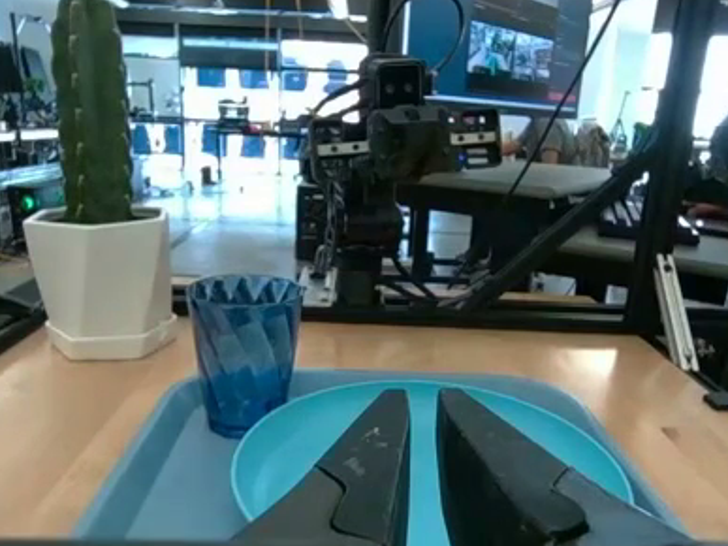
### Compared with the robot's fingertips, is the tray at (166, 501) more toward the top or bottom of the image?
The tray at (166, 501) is nearer the bottom of the image than the robot's fingertips.

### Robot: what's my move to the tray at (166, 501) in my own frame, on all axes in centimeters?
Should be 14.1 cm left, 18.7 cm down and 22.9 cm forward.

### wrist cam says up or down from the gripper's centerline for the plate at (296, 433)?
It's down.

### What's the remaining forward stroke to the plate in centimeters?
28.3 cm.

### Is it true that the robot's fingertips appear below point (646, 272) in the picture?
Yes.

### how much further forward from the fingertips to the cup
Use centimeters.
Around 30.2 cm to go.

